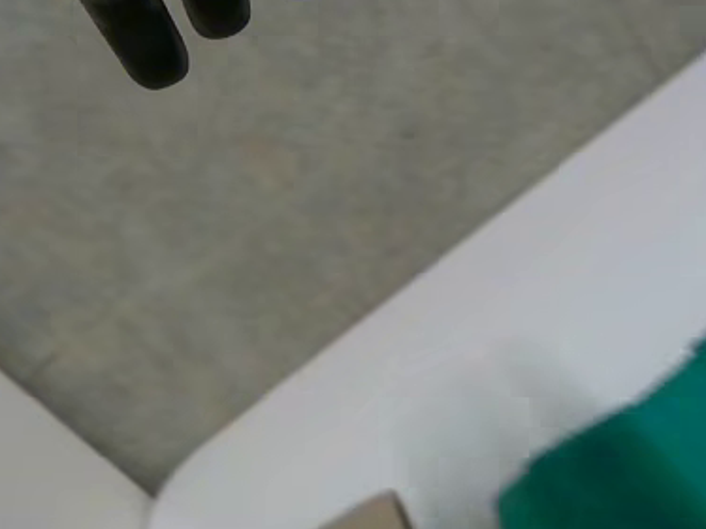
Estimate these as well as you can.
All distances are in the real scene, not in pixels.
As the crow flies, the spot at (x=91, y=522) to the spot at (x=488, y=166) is 0.395 meters.
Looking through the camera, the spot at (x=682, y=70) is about 0.588 meters away.
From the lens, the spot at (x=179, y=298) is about 0.592 meters away.
